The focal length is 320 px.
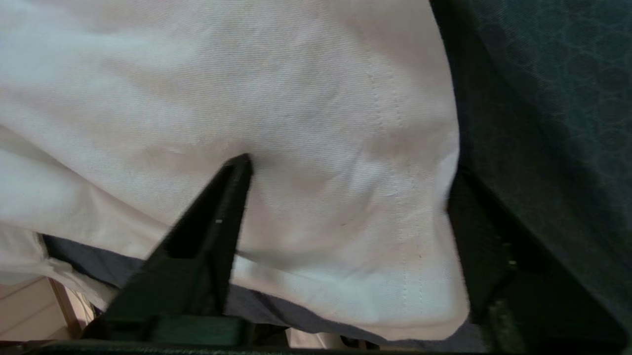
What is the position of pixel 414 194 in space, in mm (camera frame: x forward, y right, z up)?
(113, 35, -6)

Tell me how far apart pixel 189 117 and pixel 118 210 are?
79mm

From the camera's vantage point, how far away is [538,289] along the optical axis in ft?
0.232

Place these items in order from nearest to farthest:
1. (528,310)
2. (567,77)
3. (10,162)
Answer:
(528,310) → (567,77) → (10,162)

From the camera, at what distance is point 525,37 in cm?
10.1

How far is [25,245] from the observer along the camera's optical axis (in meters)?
0.288

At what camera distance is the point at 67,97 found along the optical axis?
0.449 ft

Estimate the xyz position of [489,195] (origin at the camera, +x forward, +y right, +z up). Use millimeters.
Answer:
(94, 51, -5)

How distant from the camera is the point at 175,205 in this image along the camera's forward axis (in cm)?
13.3

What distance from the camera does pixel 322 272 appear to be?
5.23 inches

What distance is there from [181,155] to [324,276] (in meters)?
0.077

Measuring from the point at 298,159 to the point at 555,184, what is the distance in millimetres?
97

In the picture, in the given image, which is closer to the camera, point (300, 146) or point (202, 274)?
point (202, 274)

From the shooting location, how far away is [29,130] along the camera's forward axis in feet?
0.494

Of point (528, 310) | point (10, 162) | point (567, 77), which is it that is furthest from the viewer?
point (10, 162)

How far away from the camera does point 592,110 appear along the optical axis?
4.16 inches

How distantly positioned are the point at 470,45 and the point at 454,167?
0.044 metres

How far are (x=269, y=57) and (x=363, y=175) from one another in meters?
0.053

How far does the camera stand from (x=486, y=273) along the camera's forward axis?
0.088 m

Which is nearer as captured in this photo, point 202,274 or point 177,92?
point 202,274

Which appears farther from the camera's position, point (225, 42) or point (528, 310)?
point (225, 42)

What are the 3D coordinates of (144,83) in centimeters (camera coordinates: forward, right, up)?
(12.4, -6.8, 3.8)

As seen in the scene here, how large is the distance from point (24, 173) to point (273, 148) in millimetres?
165
